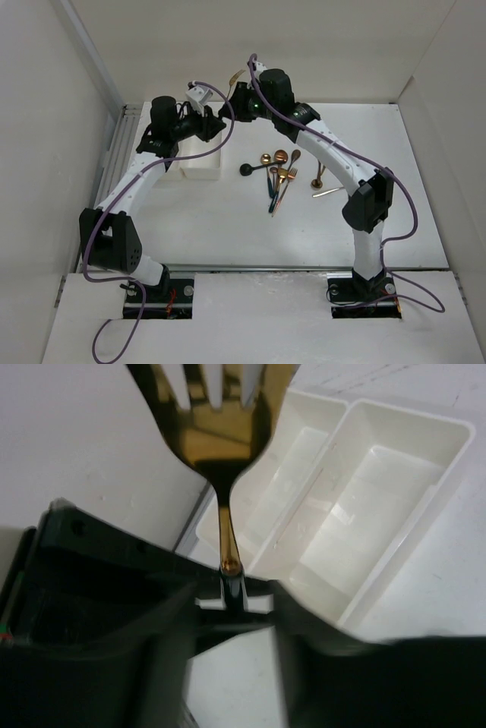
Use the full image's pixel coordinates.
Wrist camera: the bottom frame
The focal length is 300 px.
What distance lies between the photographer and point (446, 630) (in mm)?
332

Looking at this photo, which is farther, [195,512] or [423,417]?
[195,512]

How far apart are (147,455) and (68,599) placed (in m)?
0.548

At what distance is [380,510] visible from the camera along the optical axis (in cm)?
40.3

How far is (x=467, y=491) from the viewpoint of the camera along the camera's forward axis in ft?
1.147

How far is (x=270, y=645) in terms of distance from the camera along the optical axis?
0.470 m

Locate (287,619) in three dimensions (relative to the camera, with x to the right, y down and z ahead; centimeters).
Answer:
(1.3, 2.2, 9.3)

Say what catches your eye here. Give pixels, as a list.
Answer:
- slim dark teal handle (233, 590)

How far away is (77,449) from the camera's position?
53.1 cm

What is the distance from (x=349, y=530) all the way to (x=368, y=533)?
2.7 centimetres

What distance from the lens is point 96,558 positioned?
14.2 centimetres

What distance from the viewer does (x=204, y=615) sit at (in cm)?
15.4

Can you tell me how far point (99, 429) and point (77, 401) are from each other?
0.180 ft

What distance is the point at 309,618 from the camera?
0.309 ft

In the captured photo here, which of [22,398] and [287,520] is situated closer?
[287,520]

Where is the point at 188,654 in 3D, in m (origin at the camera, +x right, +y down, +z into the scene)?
(-0.021, 0.040, 0.112)

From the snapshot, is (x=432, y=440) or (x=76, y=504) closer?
(x=432, y=440)

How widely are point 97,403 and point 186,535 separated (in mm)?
329
